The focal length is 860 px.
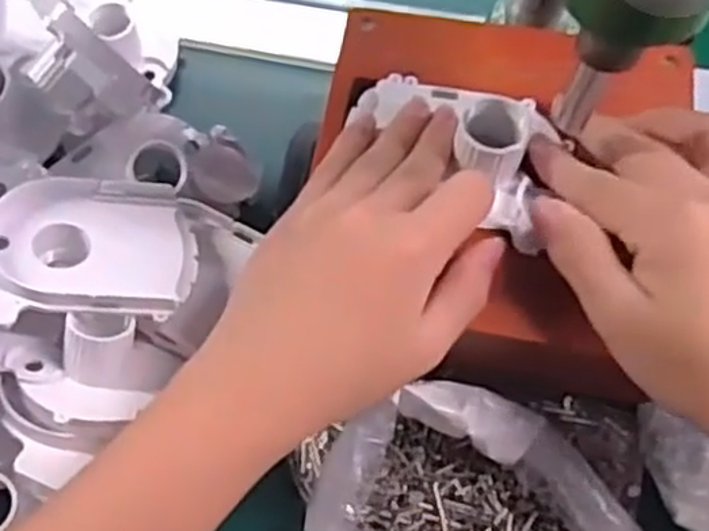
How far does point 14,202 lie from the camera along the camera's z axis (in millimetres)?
344

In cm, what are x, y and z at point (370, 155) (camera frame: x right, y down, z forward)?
(0.5, -4.3, 34.3)

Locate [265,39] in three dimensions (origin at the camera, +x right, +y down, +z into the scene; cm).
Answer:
(-5.3, -12.9, 48.9)

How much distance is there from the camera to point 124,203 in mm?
362

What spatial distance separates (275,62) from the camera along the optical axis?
0.496 meters

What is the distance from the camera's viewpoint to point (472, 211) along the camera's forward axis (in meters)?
0.311

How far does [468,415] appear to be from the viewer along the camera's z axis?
1.129ft

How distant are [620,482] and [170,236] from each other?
211mm

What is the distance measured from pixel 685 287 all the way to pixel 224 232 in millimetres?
193

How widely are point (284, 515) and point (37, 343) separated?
0.411ft

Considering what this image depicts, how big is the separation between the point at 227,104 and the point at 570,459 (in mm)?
267

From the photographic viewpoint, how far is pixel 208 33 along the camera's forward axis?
475 millimetres

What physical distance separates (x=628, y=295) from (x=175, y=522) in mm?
170

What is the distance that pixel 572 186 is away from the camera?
0.335 meters

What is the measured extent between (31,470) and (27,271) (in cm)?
7.9

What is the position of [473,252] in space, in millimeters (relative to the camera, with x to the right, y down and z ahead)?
(42, -5, 328)

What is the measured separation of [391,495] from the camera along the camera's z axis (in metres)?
0.358

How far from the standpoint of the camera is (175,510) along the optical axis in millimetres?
285
